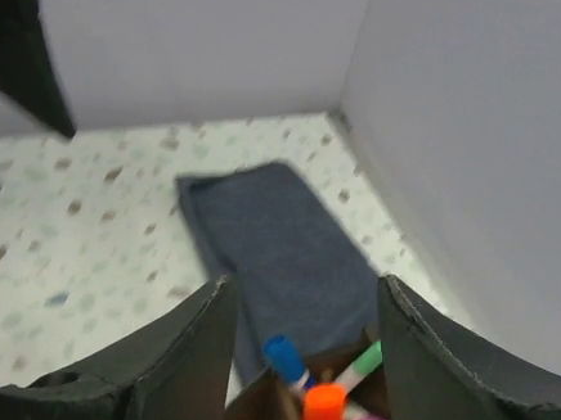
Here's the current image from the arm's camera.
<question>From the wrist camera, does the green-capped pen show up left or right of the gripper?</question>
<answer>right</answer>
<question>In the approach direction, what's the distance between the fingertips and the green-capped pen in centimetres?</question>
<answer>6.9</answer>
